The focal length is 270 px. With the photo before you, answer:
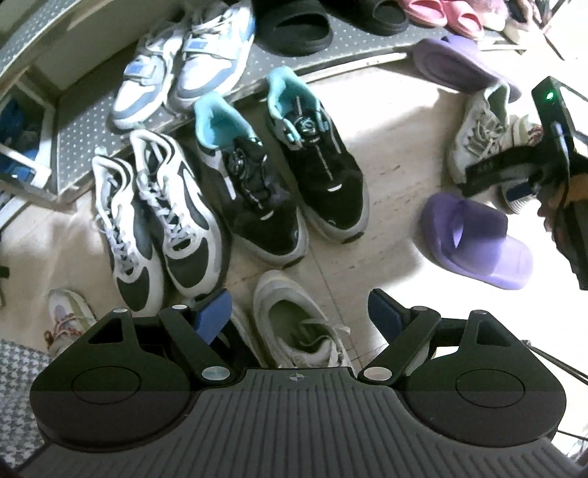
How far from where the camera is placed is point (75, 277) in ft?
1.276

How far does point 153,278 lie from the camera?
1.104 feet

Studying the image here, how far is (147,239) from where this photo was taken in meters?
0.354

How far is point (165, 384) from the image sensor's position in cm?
5.3

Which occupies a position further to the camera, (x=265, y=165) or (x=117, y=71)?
(x=117, y=71)

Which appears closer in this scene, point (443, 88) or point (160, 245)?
point (160, 245)

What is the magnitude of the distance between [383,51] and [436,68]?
0.107 m

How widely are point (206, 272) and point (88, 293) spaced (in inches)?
11.17

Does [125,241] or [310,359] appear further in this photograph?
[125,241]

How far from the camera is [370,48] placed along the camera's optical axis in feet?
1.313

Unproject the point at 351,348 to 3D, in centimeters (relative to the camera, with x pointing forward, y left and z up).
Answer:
(36.1, -7.3, -16.6)

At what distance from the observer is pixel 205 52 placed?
321 mm

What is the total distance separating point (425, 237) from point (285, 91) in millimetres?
301

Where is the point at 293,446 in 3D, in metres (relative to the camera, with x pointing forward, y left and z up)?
(0.039, 0.001, -0.040)

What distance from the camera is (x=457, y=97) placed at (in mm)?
438

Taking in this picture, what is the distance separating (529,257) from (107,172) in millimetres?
716

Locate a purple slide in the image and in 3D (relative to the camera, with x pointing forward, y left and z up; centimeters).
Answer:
(474, 235), at (33.9, -25.3, -0.7)

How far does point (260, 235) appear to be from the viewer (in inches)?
13.60
